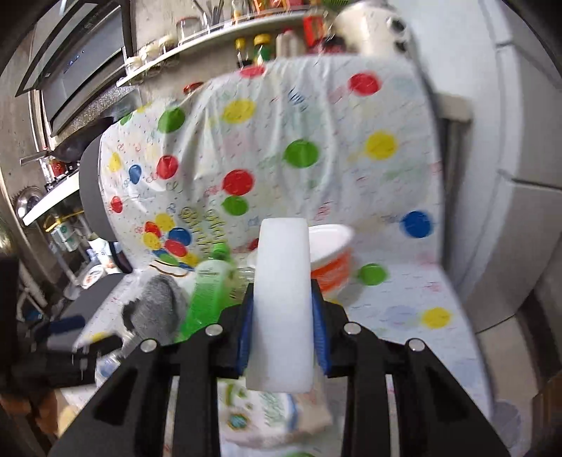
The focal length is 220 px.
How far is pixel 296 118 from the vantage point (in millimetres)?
282

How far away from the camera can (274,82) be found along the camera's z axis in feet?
0.887

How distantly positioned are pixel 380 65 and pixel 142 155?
0.431 meters

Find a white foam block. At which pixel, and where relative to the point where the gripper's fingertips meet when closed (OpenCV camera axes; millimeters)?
(283, 302), offset (0, -5, -27)

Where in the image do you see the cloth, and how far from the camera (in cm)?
(155,309), 23.5 cm

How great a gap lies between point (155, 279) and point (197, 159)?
19.4 centimetres

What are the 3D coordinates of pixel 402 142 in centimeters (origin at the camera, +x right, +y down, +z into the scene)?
(17.8, -13.9, 26.0)

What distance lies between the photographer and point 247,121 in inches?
11.39

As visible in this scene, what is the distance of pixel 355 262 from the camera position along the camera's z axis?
1.138ft

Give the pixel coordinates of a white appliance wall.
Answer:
[509,176]

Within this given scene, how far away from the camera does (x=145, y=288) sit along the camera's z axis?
25.6cm

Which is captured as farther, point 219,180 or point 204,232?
point 204,232

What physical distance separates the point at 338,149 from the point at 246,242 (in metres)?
0.216

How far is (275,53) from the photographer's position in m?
0.495

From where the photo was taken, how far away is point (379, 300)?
28.2cm

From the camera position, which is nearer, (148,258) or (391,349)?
(391,349)

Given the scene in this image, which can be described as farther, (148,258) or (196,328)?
(148,258)

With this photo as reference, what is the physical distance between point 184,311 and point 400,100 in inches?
17.00

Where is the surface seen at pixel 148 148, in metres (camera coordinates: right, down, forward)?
(-0.233, -0.156, 0.308)

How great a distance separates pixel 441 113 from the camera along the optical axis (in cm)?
28.4
